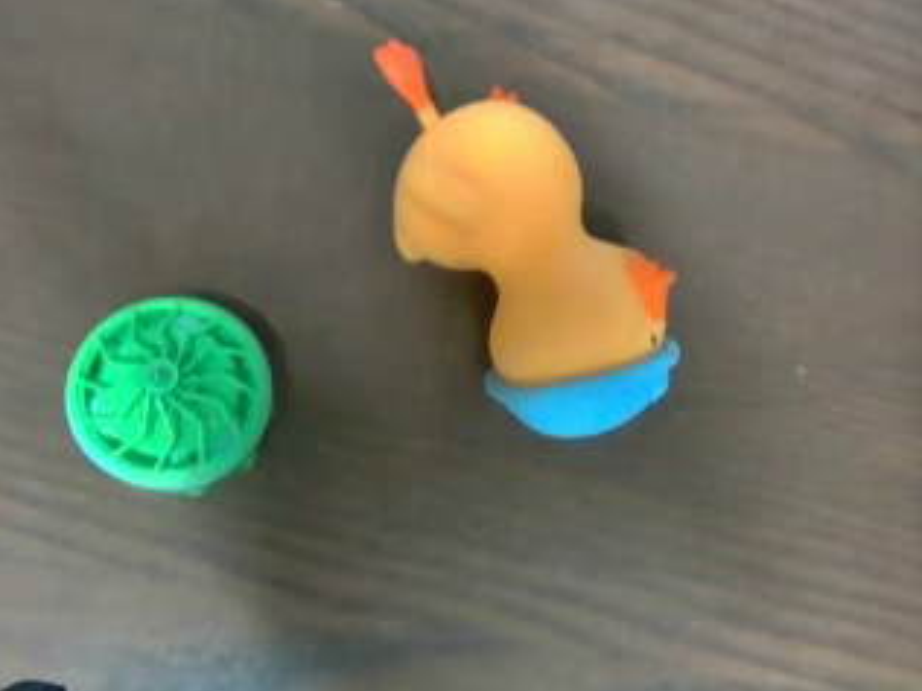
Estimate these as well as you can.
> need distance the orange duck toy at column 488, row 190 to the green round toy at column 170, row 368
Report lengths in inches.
about 3.7 in
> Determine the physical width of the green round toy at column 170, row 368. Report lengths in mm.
about 51 mm
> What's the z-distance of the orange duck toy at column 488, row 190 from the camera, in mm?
about 250 mm
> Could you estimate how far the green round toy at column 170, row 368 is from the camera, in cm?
about 24.4 cm
